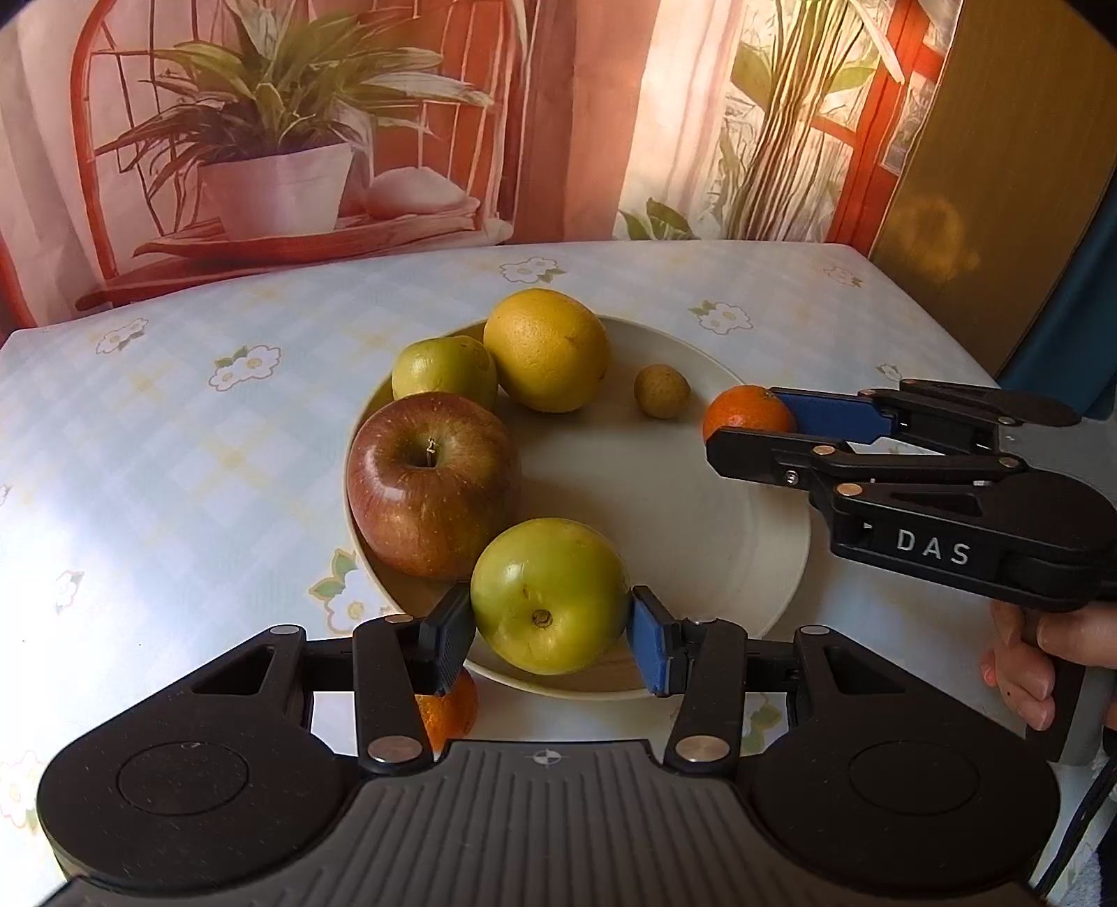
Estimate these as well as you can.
- What would the coordinates of the yellow citrus be in the camera's reference frame (x right, y down, z forward), in inches?
= (0.0, -1.9, 8.0)
